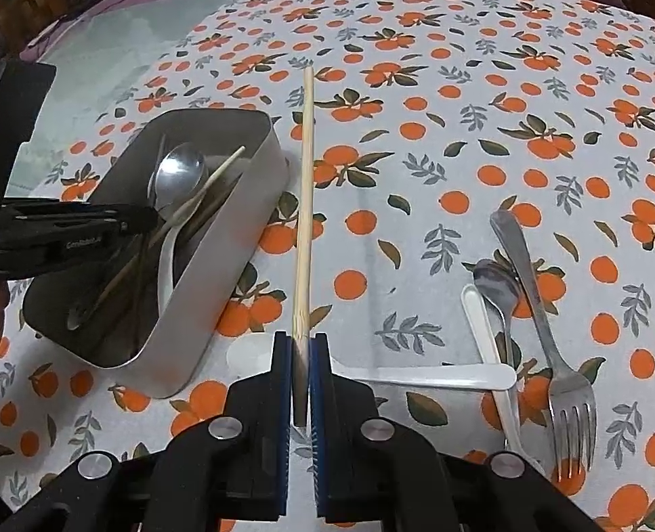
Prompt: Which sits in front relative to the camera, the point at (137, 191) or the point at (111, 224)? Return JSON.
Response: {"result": "point at (111, 224)"}

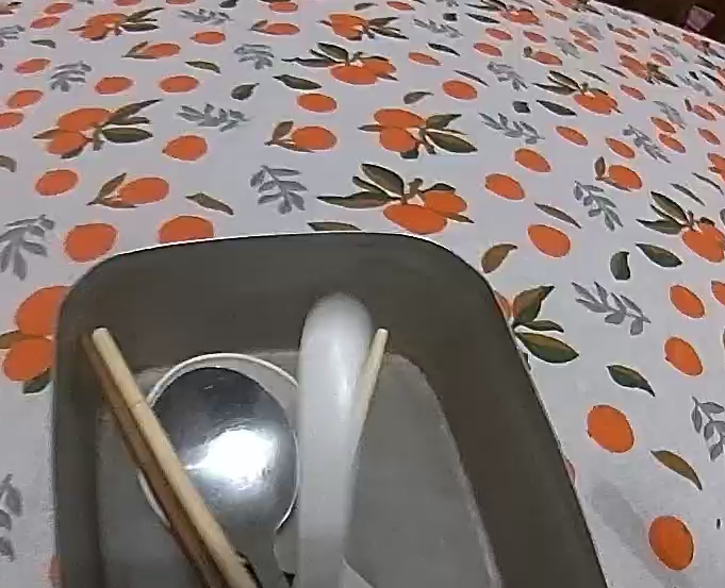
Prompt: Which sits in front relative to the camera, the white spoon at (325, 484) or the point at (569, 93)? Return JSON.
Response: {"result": "white spoon at (325, 484)"}

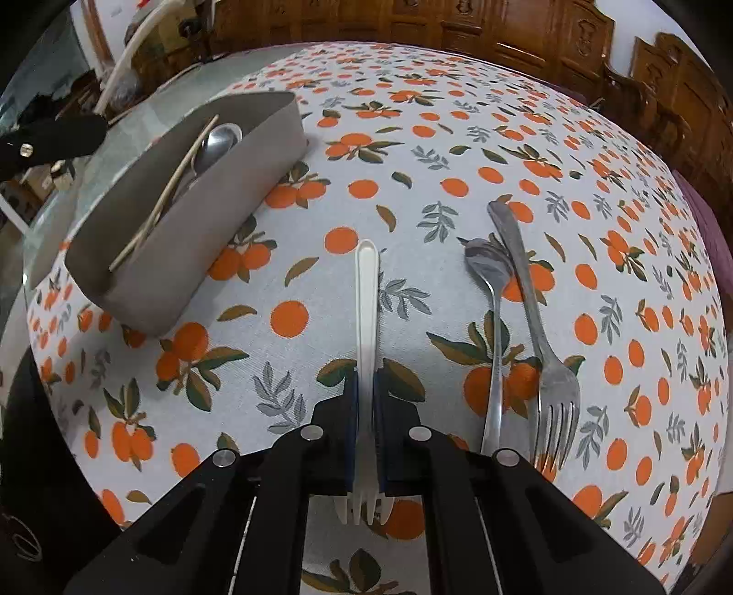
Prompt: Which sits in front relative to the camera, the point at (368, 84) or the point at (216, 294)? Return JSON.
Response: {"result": "point at (216, 294)"}

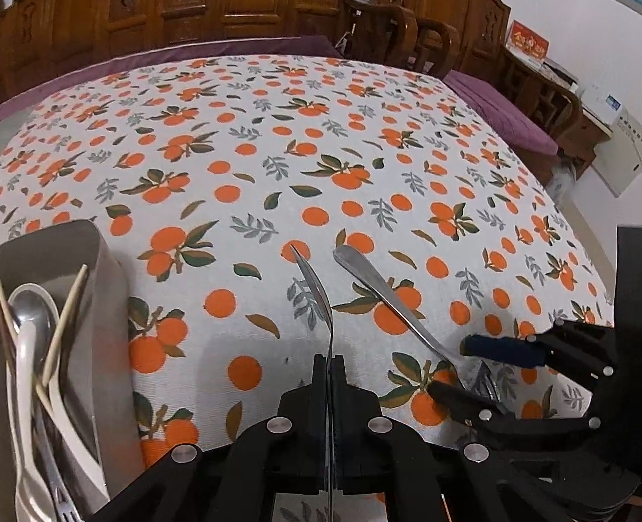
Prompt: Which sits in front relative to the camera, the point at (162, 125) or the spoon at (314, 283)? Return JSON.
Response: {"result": "spoon at (314, 283)"}

